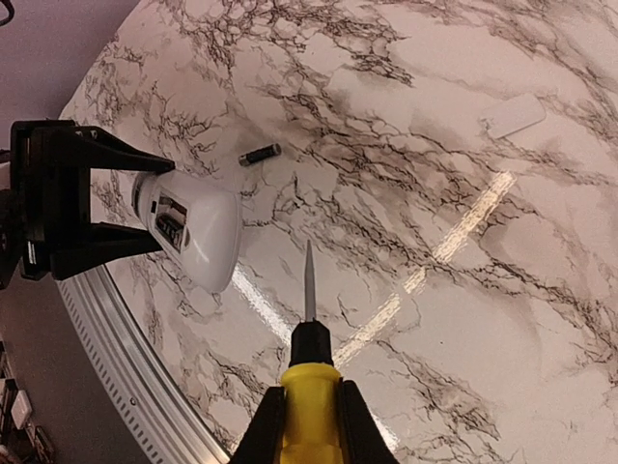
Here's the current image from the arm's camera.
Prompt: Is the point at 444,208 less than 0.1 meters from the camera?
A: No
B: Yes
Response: A

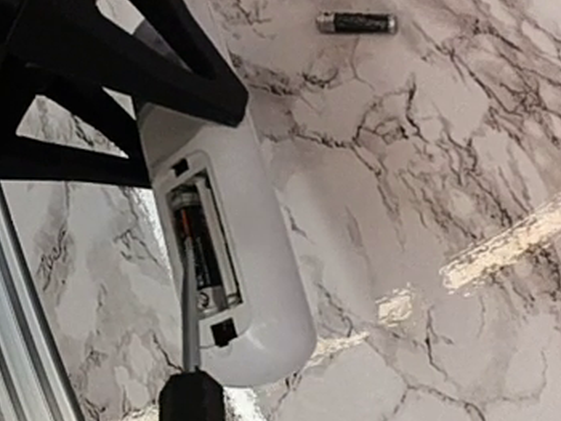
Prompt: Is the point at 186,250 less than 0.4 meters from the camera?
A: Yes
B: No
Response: A

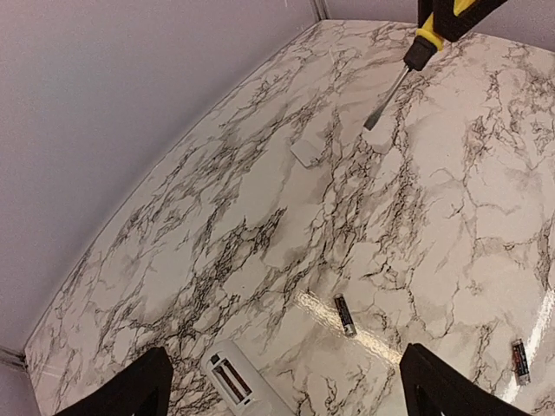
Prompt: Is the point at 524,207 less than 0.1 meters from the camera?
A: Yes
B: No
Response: B

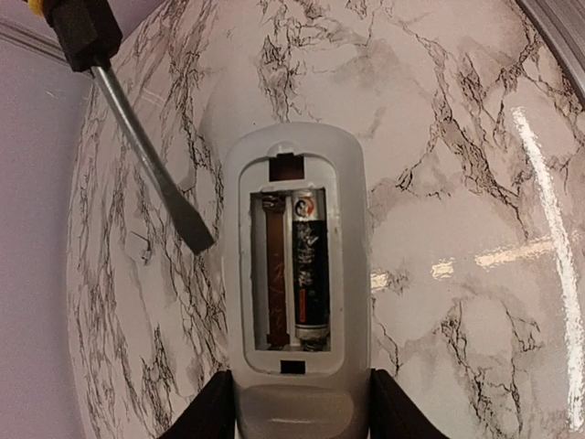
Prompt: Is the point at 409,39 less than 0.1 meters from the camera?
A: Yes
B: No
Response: B

